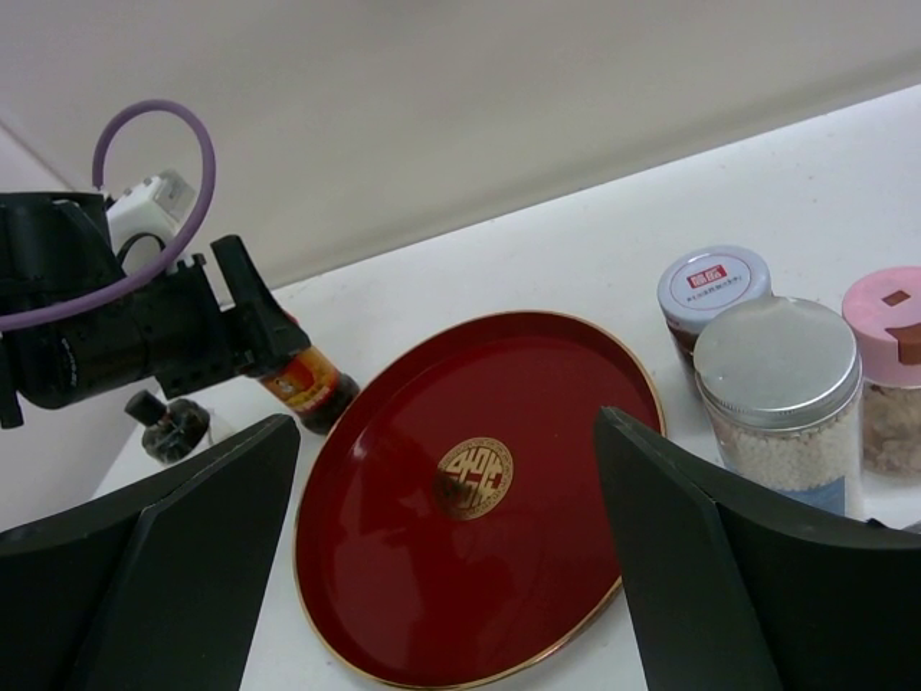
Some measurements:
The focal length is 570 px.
| the white-lidded jar at x=774, y=360 left/right from fingers | 125 mm to the right |
| required lateral move for the small dark bottle at x=318, y=392 | left |
| the pink-lidded jar at x=881, y=308 lateral displacement from the jaws | 195 mm to the right |
| fingertip approach offset of the small dark bottle at x=318, y=392 | 224 mm |
